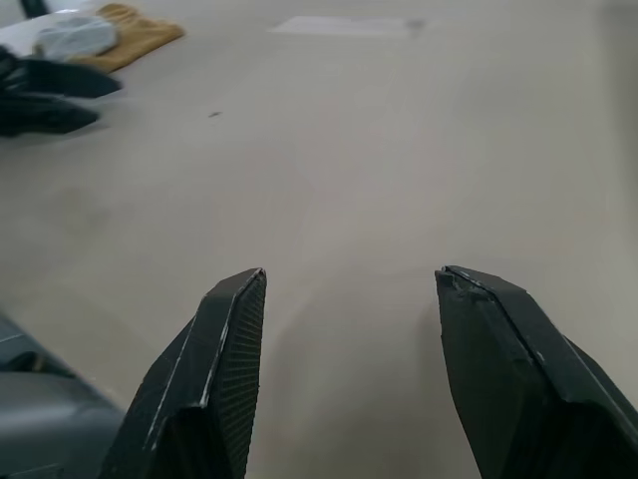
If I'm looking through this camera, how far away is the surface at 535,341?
About 6.2 centimetres.

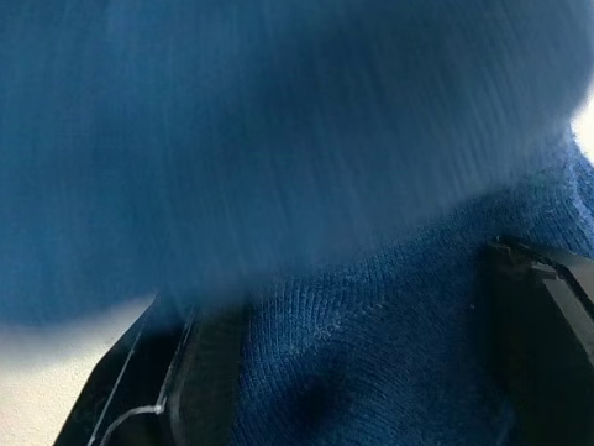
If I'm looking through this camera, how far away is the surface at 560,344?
About 6.7 centimetres.

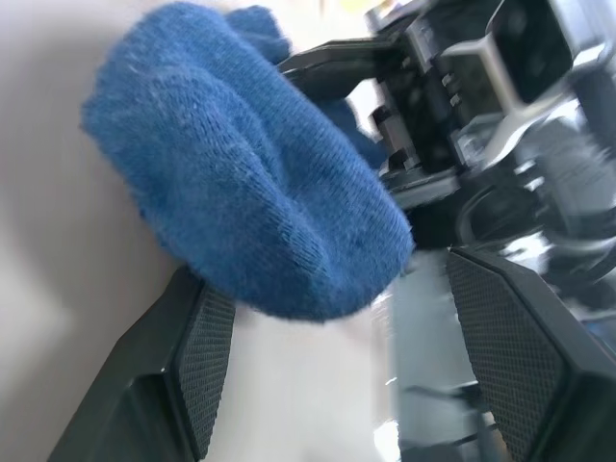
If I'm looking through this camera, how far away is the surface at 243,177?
About 6.7 centimetres.

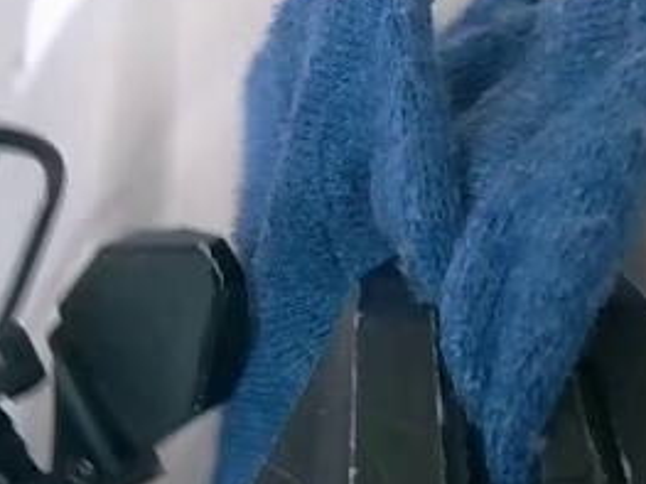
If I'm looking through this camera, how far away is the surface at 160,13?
About 28.7 centimetres.

